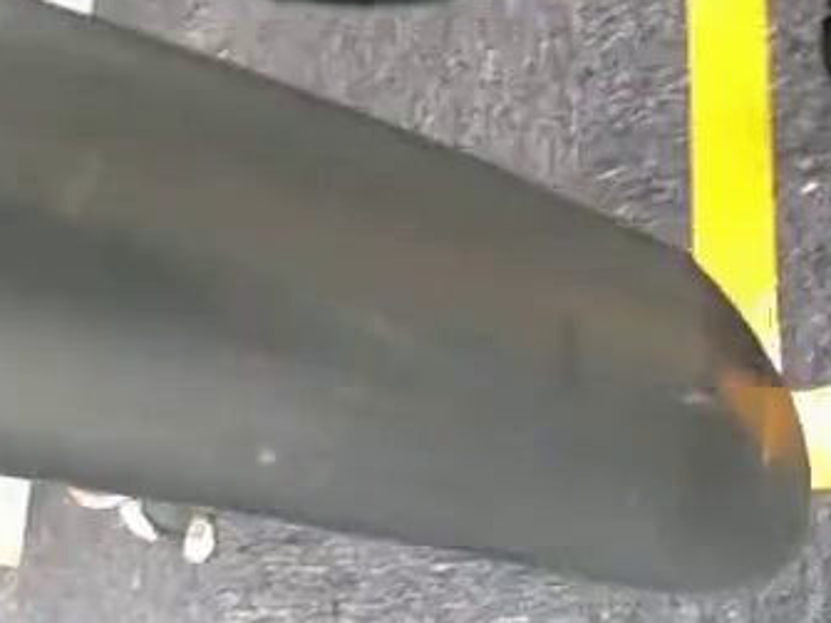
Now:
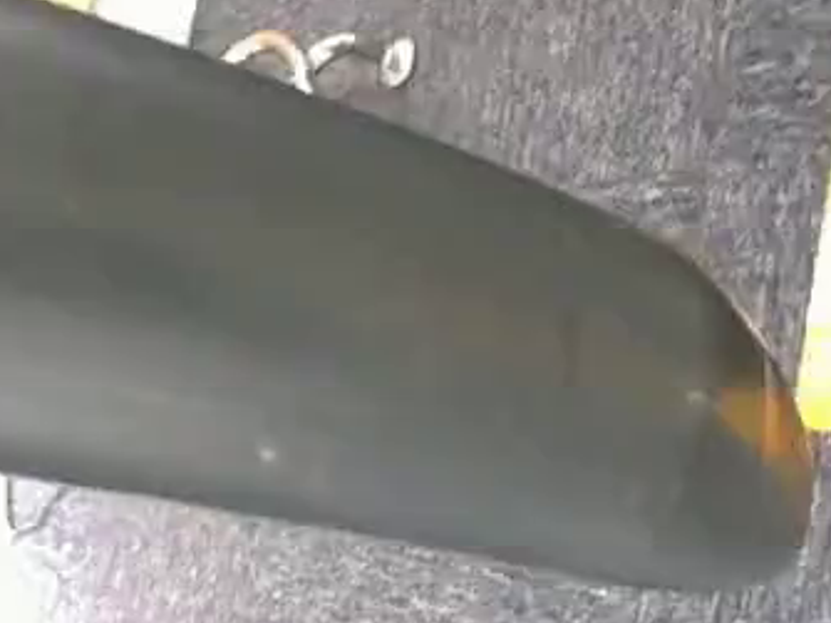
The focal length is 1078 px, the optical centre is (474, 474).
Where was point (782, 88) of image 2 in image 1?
[637, 187]
